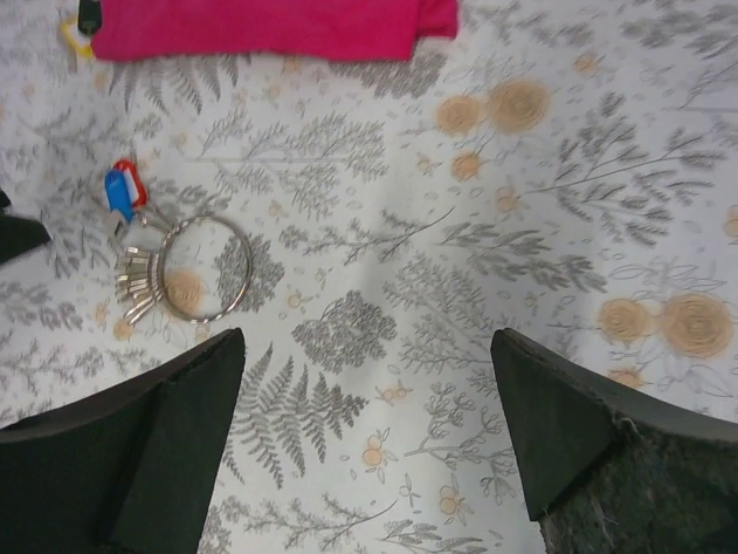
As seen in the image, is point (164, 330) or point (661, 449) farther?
point (164, 330)

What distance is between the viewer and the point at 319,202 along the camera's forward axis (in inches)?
13.52

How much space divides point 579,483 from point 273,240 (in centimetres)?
29.1

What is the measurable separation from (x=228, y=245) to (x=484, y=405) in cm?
22.2

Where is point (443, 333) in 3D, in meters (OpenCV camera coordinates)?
(0.051, 0.038, 0.310)

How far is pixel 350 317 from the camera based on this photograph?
32.7cm

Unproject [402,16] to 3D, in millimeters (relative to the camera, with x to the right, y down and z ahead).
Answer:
(24, -184, 324)

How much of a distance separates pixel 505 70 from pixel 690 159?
0.440 feet

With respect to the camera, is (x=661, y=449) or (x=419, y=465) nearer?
(x=661, y=449)

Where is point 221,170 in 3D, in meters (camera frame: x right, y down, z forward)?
(-0.118, -0.085, 0.366)

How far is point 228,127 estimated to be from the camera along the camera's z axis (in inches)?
14.57

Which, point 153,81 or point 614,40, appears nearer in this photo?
point 614,40

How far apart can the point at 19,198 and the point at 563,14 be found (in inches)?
18.75

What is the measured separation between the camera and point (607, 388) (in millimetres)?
94

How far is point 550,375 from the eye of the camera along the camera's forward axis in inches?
4.04

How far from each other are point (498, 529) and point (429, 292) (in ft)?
0.519

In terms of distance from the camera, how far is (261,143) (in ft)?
1.185

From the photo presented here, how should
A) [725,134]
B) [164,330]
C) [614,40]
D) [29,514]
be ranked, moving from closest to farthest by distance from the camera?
1. [29,514]
2. [725,134]
3. [614,40]
4. [164,330]

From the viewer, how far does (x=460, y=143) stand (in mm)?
324

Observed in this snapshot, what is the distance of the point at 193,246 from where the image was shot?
14.32 inches

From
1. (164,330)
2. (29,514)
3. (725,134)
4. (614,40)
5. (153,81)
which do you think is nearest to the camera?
(29,514)

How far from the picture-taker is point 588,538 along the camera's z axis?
0.085 m

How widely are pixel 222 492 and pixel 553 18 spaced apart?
41.5 cm
